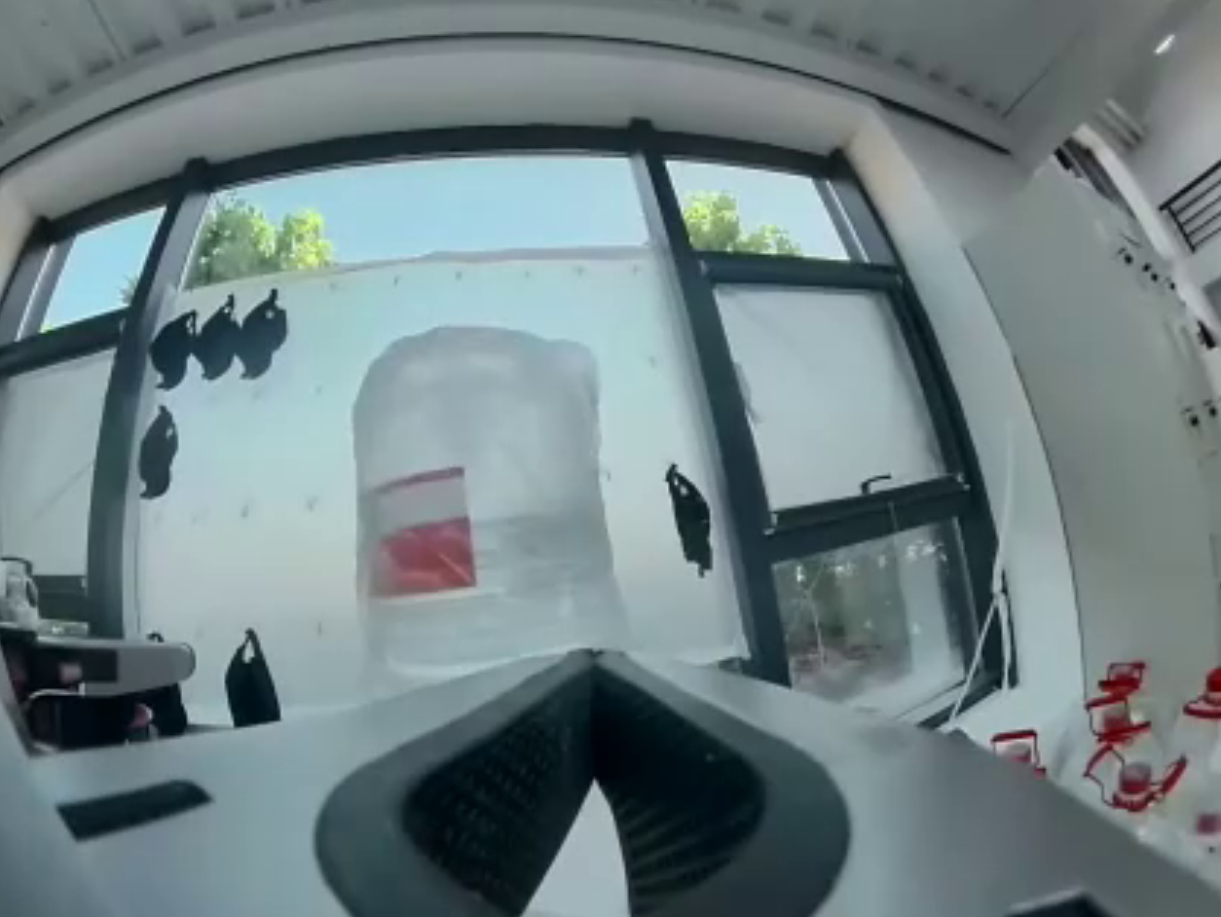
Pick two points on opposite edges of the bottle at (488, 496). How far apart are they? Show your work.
True span ≈ 23.5 cm
Opposite edges: (356, 512), (600, 484)
Span in pixels = √((600 - 356)² + (512 - 484)²) = 246 px
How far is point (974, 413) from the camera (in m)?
1.228
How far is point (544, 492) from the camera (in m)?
0.374
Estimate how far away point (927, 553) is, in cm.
128.7
